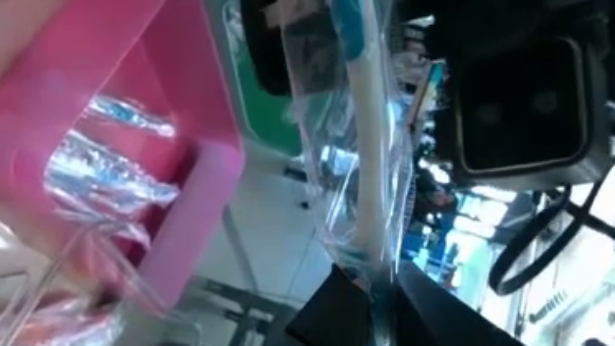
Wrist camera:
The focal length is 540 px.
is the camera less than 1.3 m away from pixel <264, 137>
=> yes
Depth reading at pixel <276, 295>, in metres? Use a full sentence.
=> Pixel <276, 295> has a depth from the camera of 4.63 m.
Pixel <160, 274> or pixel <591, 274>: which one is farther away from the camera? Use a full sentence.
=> In this photo, of pixel <160, 274> and pixel <591, 274>, the more distant one is pixel <591, 274>.
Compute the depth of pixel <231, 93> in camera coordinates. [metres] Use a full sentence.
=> The distance from the camera to pixel <231, 93> is 0.50 m.
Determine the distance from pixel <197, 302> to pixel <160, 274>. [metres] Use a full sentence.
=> The direct distance between pixel <197, 302> and pixel <160, 274> works out to 2.69 m.
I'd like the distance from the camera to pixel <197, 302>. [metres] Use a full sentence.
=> The z-distance from the camera to pixel <197, 302> is 3.08 m.
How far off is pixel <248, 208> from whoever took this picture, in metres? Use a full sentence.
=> The camera is separated from pixel <248, 208> by 3.47 m.
